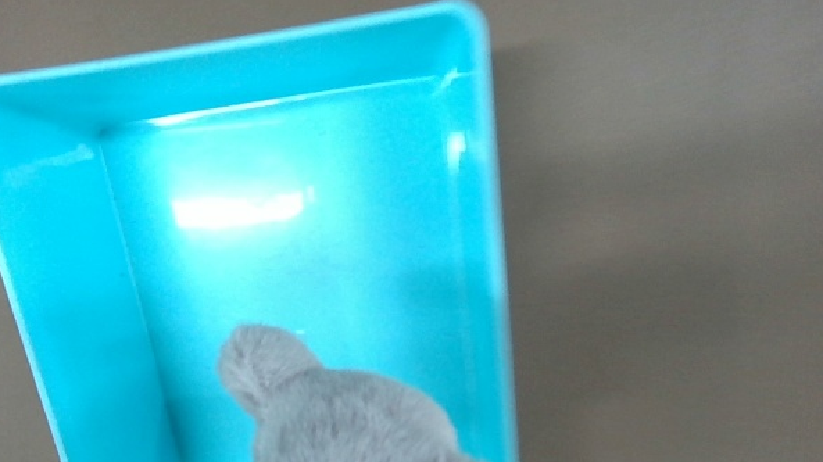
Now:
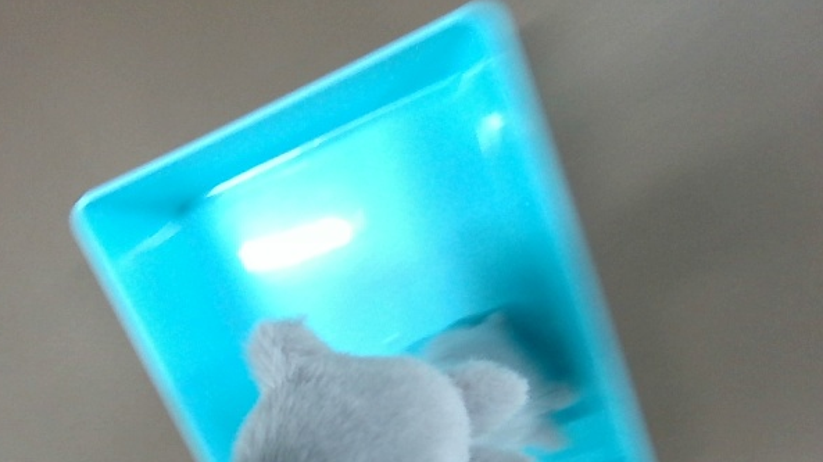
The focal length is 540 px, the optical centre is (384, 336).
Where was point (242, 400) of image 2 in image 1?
[124, 360]
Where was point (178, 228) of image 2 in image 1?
[92, 153]
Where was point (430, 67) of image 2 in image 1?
[412, 54]
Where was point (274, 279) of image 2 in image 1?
[193, 237]
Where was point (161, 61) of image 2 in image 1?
out of view
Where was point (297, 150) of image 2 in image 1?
[251, 104]
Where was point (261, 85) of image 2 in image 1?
[227, 21]
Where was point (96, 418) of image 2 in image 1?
out of view
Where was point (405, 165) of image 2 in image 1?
[364, 153]
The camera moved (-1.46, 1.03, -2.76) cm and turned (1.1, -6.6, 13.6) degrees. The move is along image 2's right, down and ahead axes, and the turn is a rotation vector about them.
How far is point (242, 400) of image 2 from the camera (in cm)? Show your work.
Same point in image 1: (124, 360)
Lens distortion: small
Without the rotation = (124, 360) rotated by (-1.1, 6.6, -13.6) degrees = (209, 420)
Disparity in x = 209 − 242 = -33 px
Pixels from centre = 209 − 384 = -175 px
Depth = (focal length × move right − pixels from centre × move ahead) / disparity = (540 × (-1.46) − (-175) × (-2.76)) / (-33) = (-788.4 − 483) / (-33) = -1271.4 / (-33) = 38.5 cm
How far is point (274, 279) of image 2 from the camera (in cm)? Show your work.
Same point in image 1: (193, 237)
Lens distortion: small
Without the rotation = (193, 237) rotated by (-1.1, 6.6, -13.6) degrees = (245, 290)
Disparity in x = 245 − 274 = -29 px
Pixels from centre = 245 − 384 = -139 px
Depth = (focal length × move right − pixels from centre × move ahead) / disparity = (540 × (-1.46) − (-139) × (-2.76)) / (-29) = (-788.4 − 383.64) / (-29) = -1172.04 / (-29) = 40.4 cm
